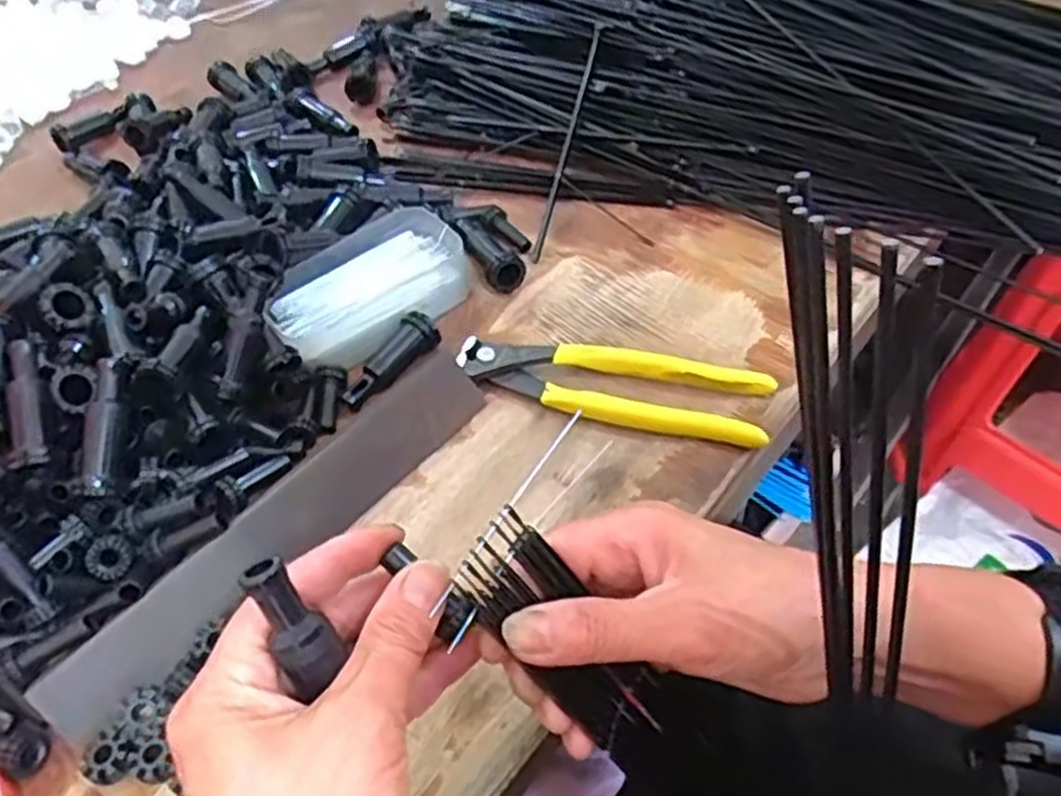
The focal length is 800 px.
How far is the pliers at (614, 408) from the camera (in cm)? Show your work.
Opposite edges: (468, 337), (775, 392)
Actual size parallel to the image plane ~ 16.7 cm
Apparent size = sqrt((775 - 468)**2 + (392 - 337)**2) = 312 px
Depth = focal length * actual size / apparent size = 800 * 16.7 / 312 = 42.8 cm
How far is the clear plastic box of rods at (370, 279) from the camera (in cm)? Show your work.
Opposite edges: (284, 343), (460, 237)
Actual size parallel to the image plane ~ 12.3 cm
Apparent size = sqrt((460 - 284)**2 + (343 - 237)**2) = 205 px
Depth = focal length * actual size / apparent size = 800 * 12.3 / 205 = 48.0 cm
